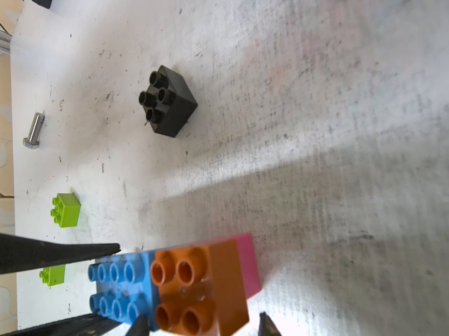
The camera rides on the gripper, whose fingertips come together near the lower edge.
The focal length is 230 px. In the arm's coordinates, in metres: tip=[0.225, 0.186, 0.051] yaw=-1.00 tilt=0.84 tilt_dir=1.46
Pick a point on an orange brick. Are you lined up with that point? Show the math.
Orange brick: pixel (200, 290)
Where the gripper would land if lowered vertically: (206, 330)
Offset right in the image ≈ 0.000 m
Offset up in the image ≈ 0.017 m
Image right, in the arm's axes = (cos(yaw), sin(yaw)) = (cos(-1.00), sin(-1.00)) = (0.540, -0.841)
Image up, in the arm's axes = (-sin(yaw), cos(yaw)) = (0.841, 0.540)
Move = offset right × image right + offset up × image up = 0.000 × (0.540, -0.841) + 0.017 × (0.841, 0.540) = (0.014, 0.009) m
Target = tip + move = (0.225, 0.186) + (0.014, 0.009) = (0.239, 0.195) m
Length of the move = √(0.014² + 0.009²) = 0.017 m
Lined up (within 0.02 m)? 0.017 < 0.02, so yes
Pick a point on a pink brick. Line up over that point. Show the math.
Pink brick: pixel (249, 262)
Where the gripper would land if lowered vertically: (206, 330)
Offset right in the image ≈ -0.001 m
Offset up in the image ≈ 0.020 m
Image right, in the arm's axes = (cos(yaw), sin(yaw)) = (cos(-1.00), sin(-1.00)) = (0.540, -0.841)
Image up, in the arm's axes = (-sin(yaw), cos(yaw)) = (0.841, 0.540)
Move = offset right × image right + offset up × image up = -0.001 × (0.540, -0.841) + 0.020 × (0.841, 0.540) = (0.016, 0.012) m
Target = tip + move = (0.225, 0.186) + (0.016, 0.012) = (0.241, 0.198) m
Length of the move = √(0.016² + 0.012²) = 0.02000 m
Already lined up (within 0.02 m)? 0.02000 ≥ 0.02, so no
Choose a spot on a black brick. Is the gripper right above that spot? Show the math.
Black brick: pixel (167, 100)
Where the gripper would land if lowered vertically: (206, 330)
Offset right in the image ≈ -0.057 m
Offset up in the image ≈ 0.115 m
Image right, in the arm's axes = (cos(yaw), sin(yaw)) = (cos(-1.00), sin(-1.00)) = (0.540, -0.841)
Image up, in the arm's axes = (-sin(yaw), cos(yaw)) = (0.841, 0.540)
Move = offset right × image right + offset up × image up = -0.057 × (0.540, -0.841) + 0.115 × (0.841, 0.540) = (0.066, 0.110) m
Target = tip + move = (0.225, 0.186) + (0.066, 0.110) = (0.291, 0.296) m
Length of the move = √(0.066² + 0.110²) = 0.128 m
Lined up (within 0.02 m)? 0.128 ≥ 0.02, so no
